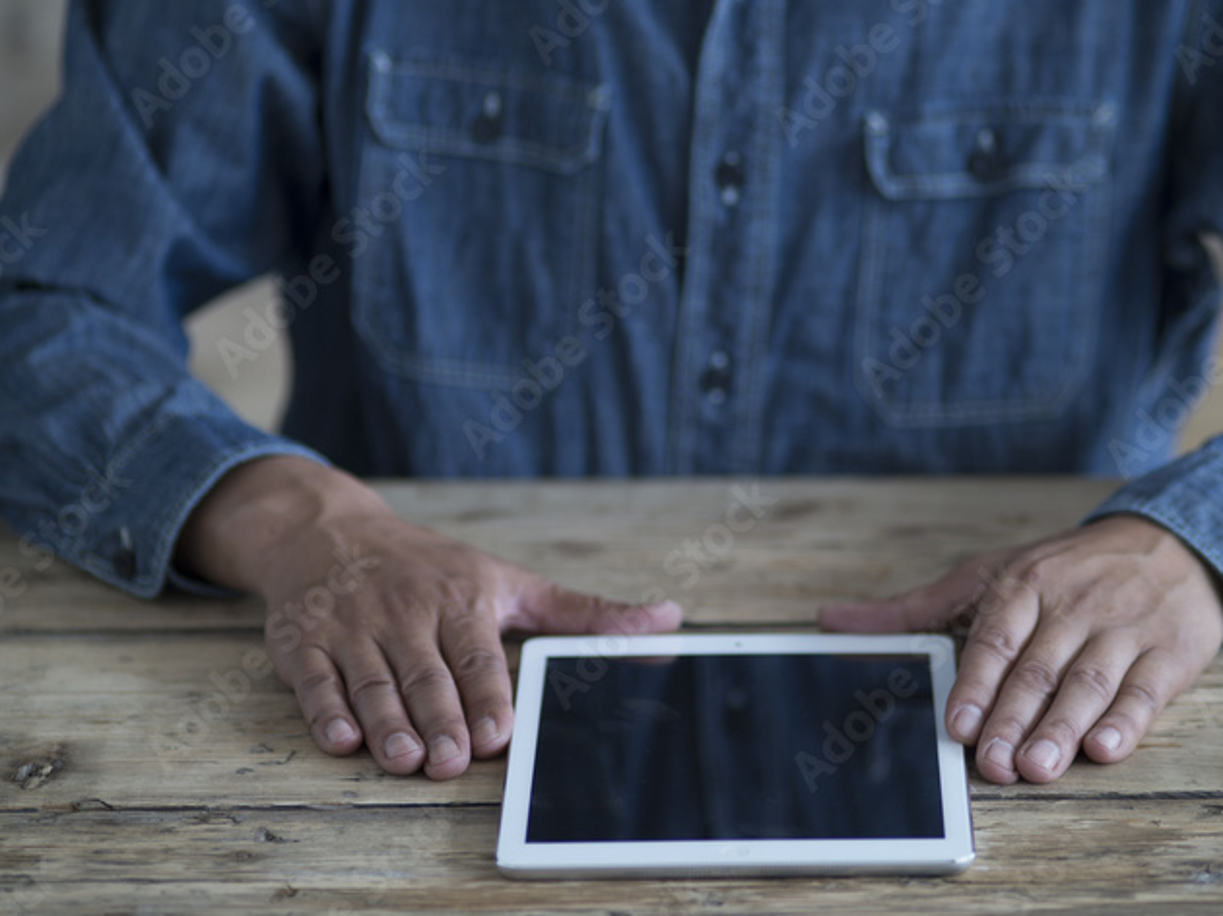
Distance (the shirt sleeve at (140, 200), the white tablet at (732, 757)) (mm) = 560
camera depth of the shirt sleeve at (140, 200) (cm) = 152
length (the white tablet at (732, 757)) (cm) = 22
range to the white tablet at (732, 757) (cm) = 120
